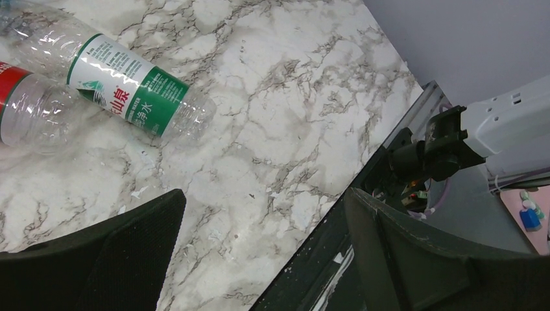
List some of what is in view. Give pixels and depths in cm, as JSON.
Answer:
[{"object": "green-labelled bottle", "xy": [130, 85], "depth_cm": 25.5}]

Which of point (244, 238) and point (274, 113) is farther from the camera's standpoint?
point (274, 113)

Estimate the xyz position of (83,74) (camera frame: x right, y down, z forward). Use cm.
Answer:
(-17.2, -7.5, 24.7)

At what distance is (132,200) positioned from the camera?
11.18 inches

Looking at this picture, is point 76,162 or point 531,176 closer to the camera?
point 76,162

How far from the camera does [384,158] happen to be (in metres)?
0.498

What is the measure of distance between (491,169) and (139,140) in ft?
2.599

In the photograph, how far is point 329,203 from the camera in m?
0.415

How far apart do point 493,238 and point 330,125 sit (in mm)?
487

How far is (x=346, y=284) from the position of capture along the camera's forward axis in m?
0.384

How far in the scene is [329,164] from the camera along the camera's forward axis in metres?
0.437

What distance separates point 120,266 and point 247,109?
317 mm

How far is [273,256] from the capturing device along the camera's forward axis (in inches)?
13.60

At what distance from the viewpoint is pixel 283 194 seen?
0.378m

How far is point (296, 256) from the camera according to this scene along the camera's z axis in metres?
0.364

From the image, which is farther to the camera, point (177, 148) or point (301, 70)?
point (301, 70)

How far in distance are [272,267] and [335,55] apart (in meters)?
0.391

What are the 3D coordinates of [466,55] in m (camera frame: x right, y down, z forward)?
(0.414, -0.227, 0.609)
